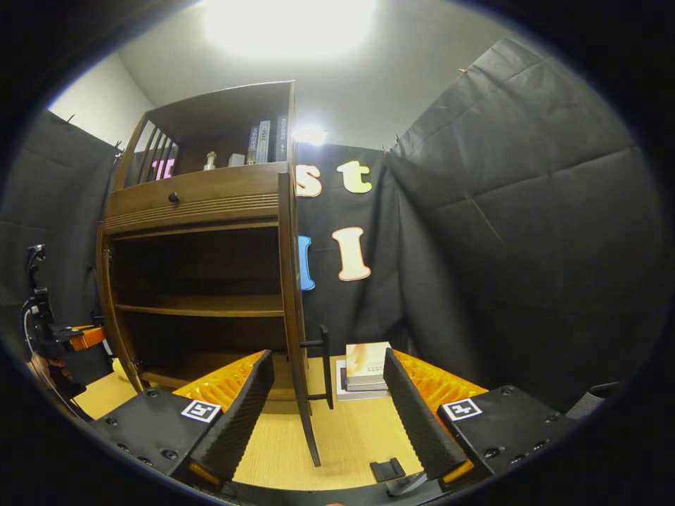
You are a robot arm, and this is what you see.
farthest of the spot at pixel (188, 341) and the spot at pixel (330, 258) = spot at pixel (330, 258)
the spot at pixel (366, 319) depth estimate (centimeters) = 121
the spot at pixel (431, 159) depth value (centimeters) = 87
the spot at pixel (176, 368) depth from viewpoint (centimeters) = 46
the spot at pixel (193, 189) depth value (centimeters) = 44
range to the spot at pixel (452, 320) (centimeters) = 78
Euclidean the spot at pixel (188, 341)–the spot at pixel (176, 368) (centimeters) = 26
